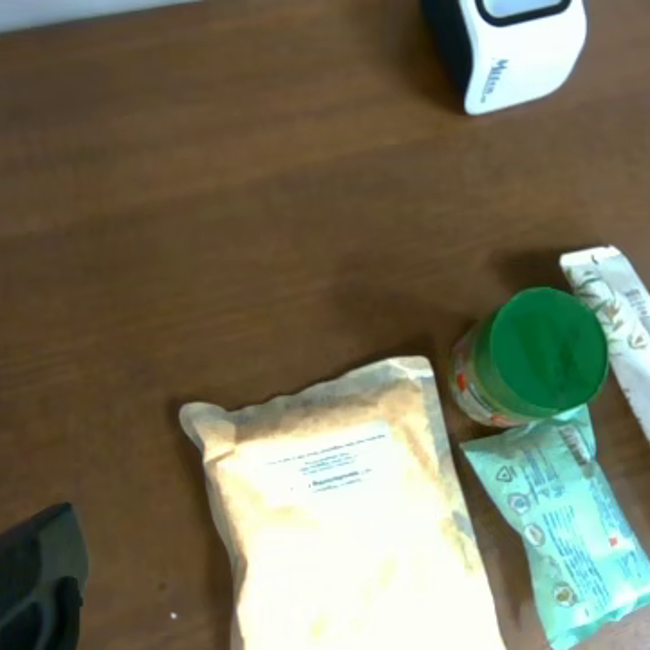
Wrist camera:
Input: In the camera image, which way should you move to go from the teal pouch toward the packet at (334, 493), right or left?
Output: Left.
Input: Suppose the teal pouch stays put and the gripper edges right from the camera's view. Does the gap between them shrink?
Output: Yes.
